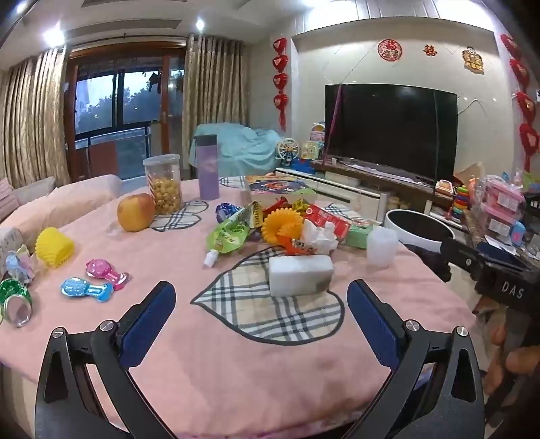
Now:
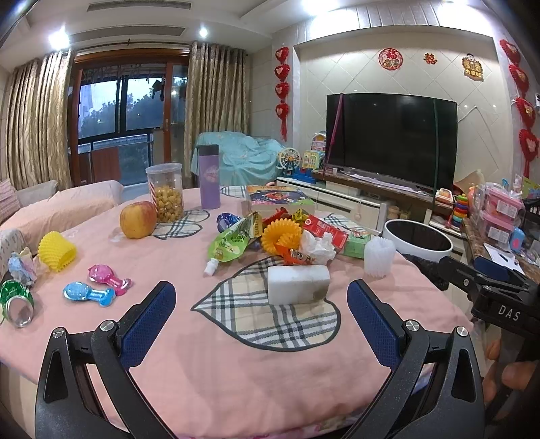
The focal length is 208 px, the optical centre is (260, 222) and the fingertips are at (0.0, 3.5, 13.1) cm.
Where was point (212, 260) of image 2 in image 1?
[212, 252]
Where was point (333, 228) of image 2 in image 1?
[335, 218]
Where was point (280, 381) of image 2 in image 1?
[284, 376]
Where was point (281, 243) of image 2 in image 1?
[282, 233]
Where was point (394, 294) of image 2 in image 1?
[398, 285]
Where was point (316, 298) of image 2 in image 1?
[319, 289]
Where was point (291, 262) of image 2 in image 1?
[293, 252]
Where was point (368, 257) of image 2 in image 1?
[370, 247]
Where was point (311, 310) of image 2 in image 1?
[314, 302]
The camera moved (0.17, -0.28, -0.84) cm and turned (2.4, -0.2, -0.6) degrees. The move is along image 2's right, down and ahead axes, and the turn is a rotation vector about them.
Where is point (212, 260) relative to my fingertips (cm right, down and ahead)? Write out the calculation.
In image 1: (212, 252)
Lens distortion: small
With the camera's turn undone = (212, 252) rotated by (-2.4, 0.2, 0.6) degrees = (212, 260)
Disparity in x = 212 - 212 = 0 px, too small to triangulate
Depth ≈ 31.8 cm
Right of the camera ≈ -7.5 cm
Down from the camera ≈ 6.1 cm
Offset = (right, down, depth) - fingertips = (-7.5, 6.1, 31.8) - (0.0, 3.5, 13.1) = (-7.5, 2.6, 18.7) cm
Would closing now pinch that exact spot? no
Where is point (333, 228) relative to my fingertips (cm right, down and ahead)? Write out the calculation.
In image 1: (335, 218)
Lens distortion: small
With the camera's turn undone = (335, 218) rotated by (-2.4, 0.2, 0.6) degrees = (336, 228)
Disparity in x = 336 - 333 = 3 px, too small to triangulate
Depth ≈ 35.5 cm
Right of the camera ≈ 13.0 cm
Down from the camera ≈ 1.1 cm
Offset = (right, down, depth) - fingertips = (13.0, 1.1, 35.5) - (0.0, 3.5, 13.1) = (13.0, -2.4, 22.4) cm
Would closing now pinch that exact spot? no
